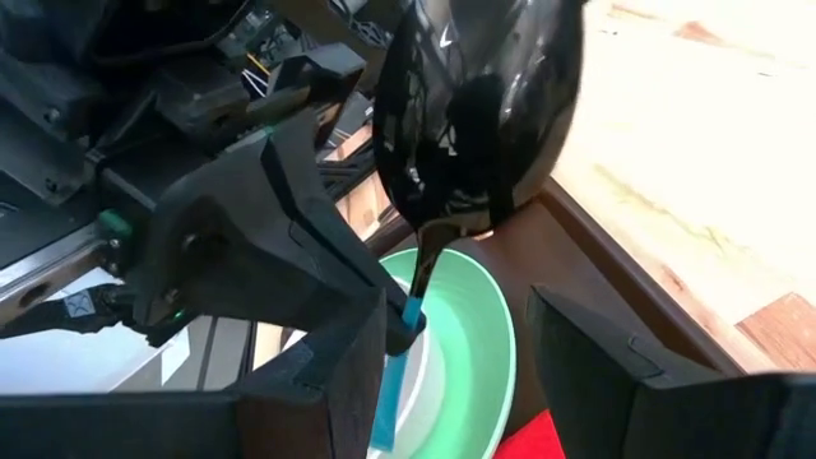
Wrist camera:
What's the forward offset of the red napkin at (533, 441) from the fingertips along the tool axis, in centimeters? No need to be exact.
11 cm.
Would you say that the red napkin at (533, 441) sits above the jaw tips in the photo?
No.
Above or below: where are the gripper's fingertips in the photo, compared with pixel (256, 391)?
Above.
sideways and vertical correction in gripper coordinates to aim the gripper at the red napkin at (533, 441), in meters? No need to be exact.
0.07 m right, 0.17 m down.
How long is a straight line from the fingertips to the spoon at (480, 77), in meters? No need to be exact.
0.06 m.
